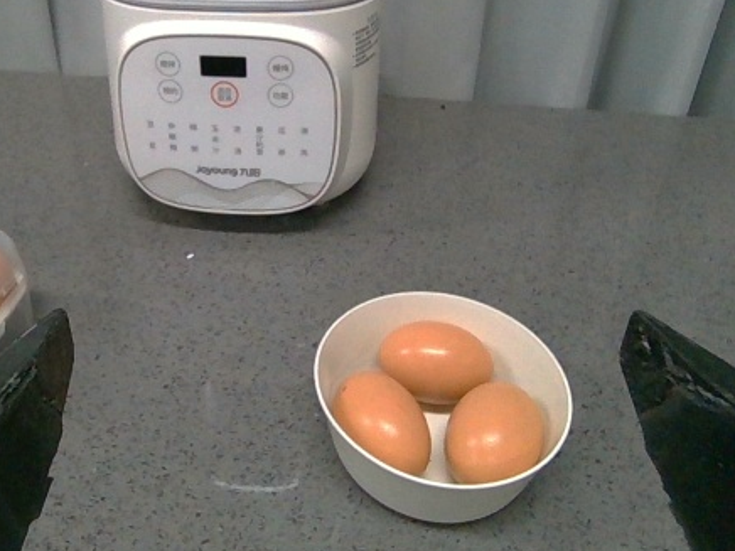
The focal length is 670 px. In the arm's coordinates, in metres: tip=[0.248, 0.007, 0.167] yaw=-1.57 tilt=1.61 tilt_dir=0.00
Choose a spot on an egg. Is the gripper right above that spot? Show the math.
Egg: at (498, 422)
Spot straight below the gripper: below the picture
Gap right in the picture ≈ 0.089 m
Gap up in the picture ≈ 0.142 m
Picture right, in the arm's axes = (cos(yaw), sin(yaw)) = (cos(-1.57), sin(-1.57)) = (0.001, -1.000)
Picture up, in the arm's axes = (-sin(yaw), cos(yaw)) = (1.000, 0.001)
Move = gap right * picture right + gap up * picture up = 0.089 * (0.001, -1.000) + 0.142 * (1.000, 0.001) = (0.142, -0.089) m
New position = tip + move = (0.248, 0.007) + (0.142, -0.089) = (0.390, -0.082) m
Length of the move = sqrt(0.142^2 + (-0.089)^2) = 0.168 m
Lined up (within 0.02 m)? 0.168 >= 0.02, so no
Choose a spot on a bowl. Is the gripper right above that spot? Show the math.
Bowl: at (430, 497)
Spot straight below the gripper: below the picture
Gap right in the picture ≈ 0.054 m
Gap up in the picture ≈ 0.112 m
Picture right, in the arm's axes = (cos(yaw), sin(yaw)) = (cos(-1.57), sin(-1.57)) = (0.001, -1.000)
Picture up, in the arm's axes = (-sin(yaw), cos(yaw)) = (1.000, 0.001)
Move = gap right * picture right + gap up * picture up = 0.054 * (0.001, -1.000) + 0.112 * (1.000, 0.001) = (0.112, -0.054) m
New position = tip + move = (0.248, 0.007) + (0.112, -0.054) = (0.360, -0.047) m
Length of the move = sqrt(0.112^2 + (-0.054)^2) = 0.124 m
Lined up (within 0.02 m)? 0.124 >= 0.02, so no
